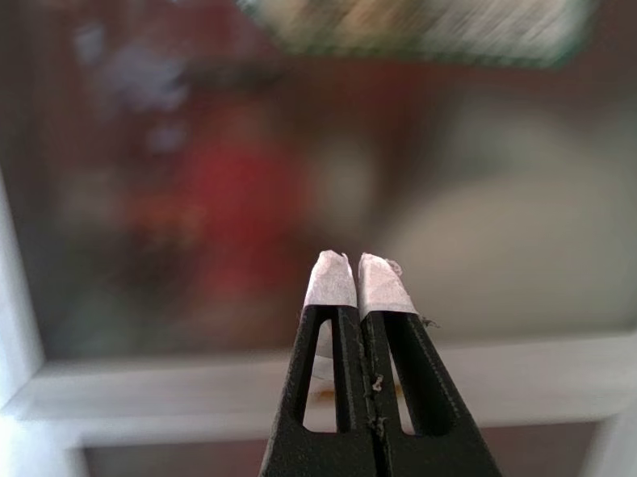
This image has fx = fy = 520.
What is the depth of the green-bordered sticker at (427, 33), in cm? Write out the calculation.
True span ~ 22.0 cm
Opposite edges: (270, 33), (585, 33)
Span in the image = 585 - 270 = 315 px
Depth = focal length * true span / span in the image = 520 * 22.0 / 315 = 36.3 cm
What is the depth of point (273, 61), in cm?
35.8
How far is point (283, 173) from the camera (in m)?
0.393
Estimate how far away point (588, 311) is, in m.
0.468
